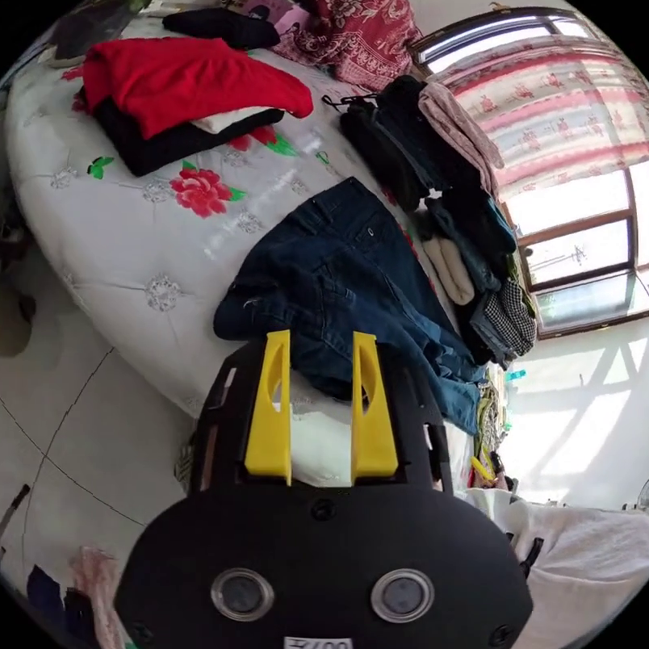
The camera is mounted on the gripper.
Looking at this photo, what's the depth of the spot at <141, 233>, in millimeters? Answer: The camera is 150 millimeters from the spot at <141, 233>.
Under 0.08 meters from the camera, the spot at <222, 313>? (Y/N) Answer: N.
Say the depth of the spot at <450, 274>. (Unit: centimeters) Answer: Its depth is about 62.1 centimeters.
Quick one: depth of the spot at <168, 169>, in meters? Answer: I'd say 0.173 meters.
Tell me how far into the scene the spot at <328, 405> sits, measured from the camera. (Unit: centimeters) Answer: Approximately 25.4 centimeters.
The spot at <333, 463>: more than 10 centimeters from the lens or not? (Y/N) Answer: Y.
